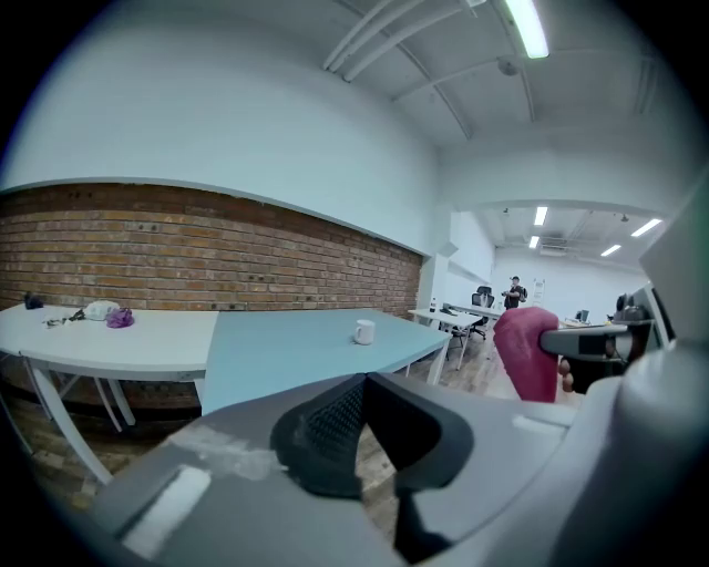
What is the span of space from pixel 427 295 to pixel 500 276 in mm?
4228

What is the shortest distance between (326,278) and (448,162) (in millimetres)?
2257

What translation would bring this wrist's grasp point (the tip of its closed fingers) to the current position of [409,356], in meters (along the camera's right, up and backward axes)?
(0.201, -0.219, -0.529)

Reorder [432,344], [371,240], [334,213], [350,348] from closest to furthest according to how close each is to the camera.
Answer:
[350,348]
[432,344]
[334,213]
[371,240]

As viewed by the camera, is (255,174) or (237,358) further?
(255,174)

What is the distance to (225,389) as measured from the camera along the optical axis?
295 millimetres

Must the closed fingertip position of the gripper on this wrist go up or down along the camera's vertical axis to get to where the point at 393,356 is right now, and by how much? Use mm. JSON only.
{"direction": "down", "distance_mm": 210}

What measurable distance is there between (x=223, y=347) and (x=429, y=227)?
2126 mm

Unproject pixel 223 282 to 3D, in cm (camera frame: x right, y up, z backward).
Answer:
(-76.4, 3.7, -79.6)

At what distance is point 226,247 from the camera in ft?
2.57

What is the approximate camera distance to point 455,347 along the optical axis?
8.616ft

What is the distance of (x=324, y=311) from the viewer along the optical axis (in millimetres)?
1180

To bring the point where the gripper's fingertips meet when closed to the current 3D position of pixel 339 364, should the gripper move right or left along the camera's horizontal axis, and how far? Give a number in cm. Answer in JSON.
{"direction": "left", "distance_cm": 6.8}

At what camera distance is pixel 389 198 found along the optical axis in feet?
4.47

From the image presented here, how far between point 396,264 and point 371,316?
2.464 ft

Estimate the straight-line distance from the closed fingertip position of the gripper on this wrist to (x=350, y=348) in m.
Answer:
0.58

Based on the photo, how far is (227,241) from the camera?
0.78 meters

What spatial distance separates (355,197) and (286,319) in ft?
3.15

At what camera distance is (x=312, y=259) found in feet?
3.75

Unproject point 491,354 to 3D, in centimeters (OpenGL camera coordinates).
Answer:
(236.3, -116.3, -238.9)

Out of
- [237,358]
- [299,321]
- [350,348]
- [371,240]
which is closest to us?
[237,358]

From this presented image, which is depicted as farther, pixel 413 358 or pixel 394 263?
pixel 394 263

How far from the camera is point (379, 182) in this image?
1260mm

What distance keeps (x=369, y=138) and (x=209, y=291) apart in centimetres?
162.1

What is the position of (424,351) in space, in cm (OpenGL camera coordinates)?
(31.5, -29.4, -73.1)

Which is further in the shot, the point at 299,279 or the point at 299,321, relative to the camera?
the point at 299,279

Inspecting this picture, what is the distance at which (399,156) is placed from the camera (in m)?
1.37
